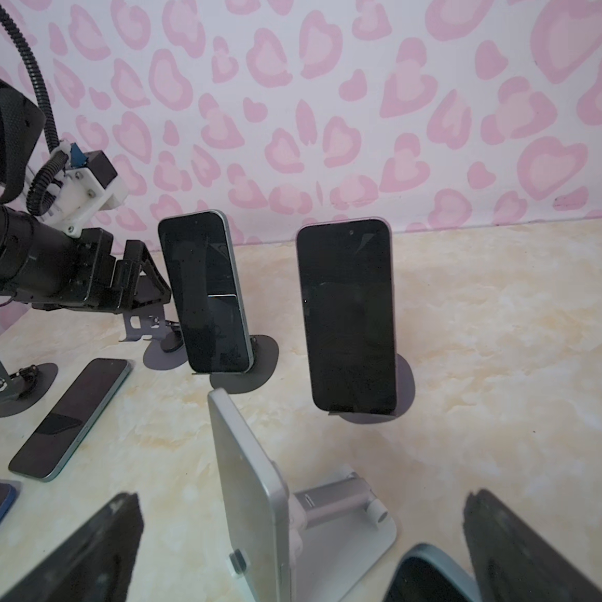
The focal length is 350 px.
1. How long is the phone @ (196, 247), as best you can tell? Use a full sentence.
The overall length of the phone @ (196, 247) works out to 5.7 inches.
2. Quick one: depth of the phone @ (196, 247)? Use a full sentence.
The camera sees the phone @ (196, 247) at a depth of 12.5 inches.
